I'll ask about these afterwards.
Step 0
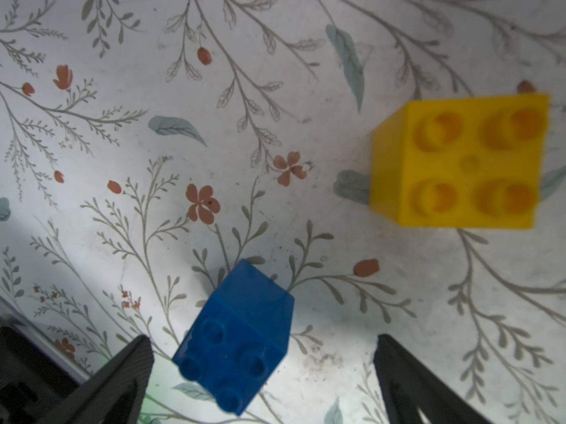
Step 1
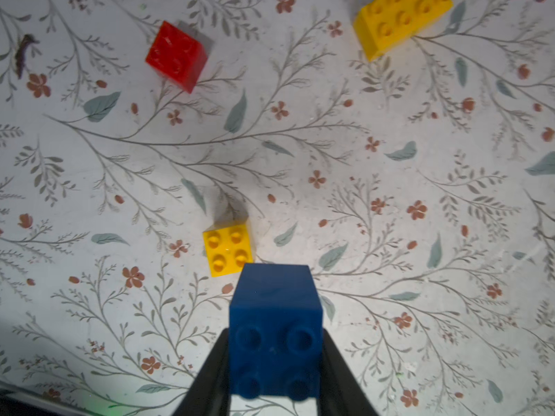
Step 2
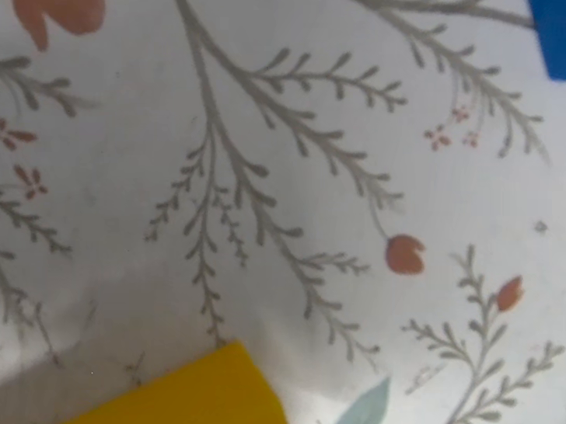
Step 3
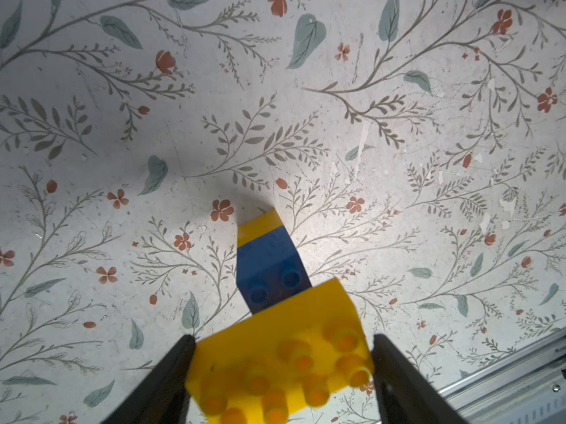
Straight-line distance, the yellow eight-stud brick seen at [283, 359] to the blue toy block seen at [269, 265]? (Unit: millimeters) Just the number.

40

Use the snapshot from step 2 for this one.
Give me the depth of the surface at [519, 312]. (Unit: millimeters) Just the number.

133

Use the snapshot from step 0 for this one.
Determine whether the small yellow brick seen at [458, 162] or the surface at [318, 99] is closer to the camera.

small yellow brick seen at [458, 162]

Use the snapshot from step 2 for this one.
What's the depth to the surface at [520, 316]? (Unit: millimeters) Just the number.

134

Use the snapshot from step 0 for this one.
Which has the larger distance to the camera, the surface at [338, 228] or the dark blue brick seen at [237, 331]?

surface at [338, 228]

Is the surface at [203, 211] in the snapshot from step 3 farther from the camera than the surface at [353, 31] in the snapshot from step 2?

yep

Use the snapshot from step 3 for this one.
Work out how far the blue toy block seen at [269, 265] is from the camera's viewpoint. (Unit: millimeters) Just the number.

113

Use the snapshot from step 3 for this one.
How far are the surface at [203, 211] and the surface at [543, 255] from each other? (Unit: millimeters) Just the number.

333

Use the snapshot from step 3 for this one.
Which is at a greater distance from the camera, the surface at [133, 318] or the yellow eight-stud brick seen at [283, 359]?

surface at [133, 318]

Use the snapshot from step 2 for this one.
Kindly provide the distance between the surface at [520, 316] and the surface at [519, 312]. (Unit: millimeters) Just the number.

1

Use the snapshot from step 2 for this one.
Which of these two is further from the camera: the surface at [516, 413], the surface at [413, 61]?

surface at [516, 413]

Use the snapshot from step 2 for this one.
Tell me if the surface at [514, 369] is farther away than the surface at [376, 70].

yep

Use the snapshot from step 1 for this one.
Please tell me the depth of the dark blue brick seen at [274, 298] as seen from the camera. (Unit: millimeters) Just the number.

85

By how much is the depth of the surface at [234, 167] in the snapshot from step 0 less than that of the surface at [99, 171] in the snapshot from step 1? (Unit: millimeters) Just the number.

79

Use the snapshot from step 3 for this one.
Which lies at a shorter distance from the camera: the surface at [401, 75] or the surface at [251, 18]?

surface at [251, 18]

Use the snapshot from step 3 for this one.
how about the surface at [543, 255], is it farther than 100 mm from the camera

yep

